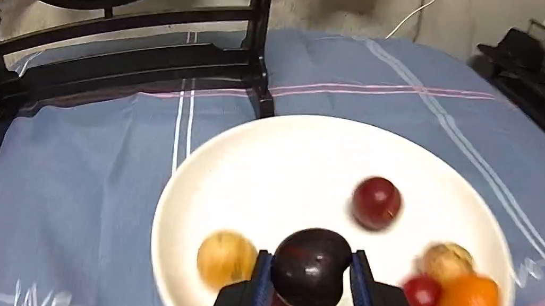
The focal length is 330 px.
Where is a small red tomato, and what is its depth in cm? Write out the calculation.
Location: (376, 201)
Opposite edges: (357, 221), (393, 185)
Span in the image = sqrt((393 - 357)^2 + (221 - 185)^2) = 51 px
Real span: about 3.8 cm
Depth = focal length * real span / span in the image = 330 * 3.8 / 51 = 24.6 cm
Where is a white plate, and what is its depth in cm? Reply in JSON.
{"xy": [267, 180], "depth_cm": 26.4}
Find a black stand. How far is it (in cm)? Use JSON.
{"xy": [117, 74], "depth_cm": 31.1}
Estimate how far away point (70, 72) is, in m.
0.29
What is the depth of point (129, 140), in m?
0.28
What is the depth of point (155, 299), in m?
0.18
